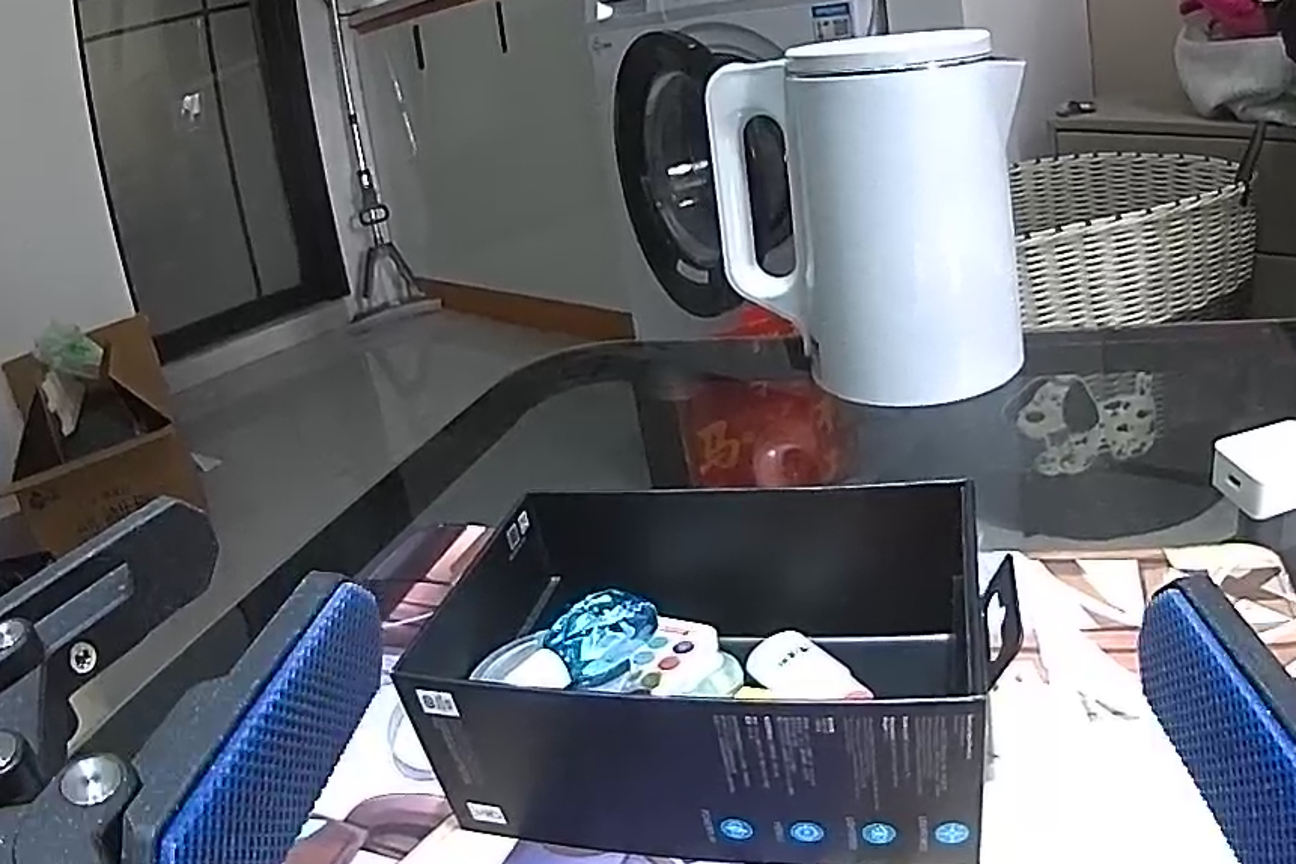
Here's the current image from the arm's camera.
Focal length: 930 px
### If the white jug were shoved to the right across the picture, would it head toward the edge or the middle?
The edge.

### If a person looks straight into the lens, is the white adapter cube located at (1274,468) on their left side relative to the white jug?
Yes.

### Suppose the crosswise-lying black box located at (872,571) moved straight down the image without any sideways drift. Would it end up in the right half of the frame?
Yes.

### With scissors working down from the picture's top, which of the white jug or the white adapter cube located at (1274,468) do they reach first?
The white jug.

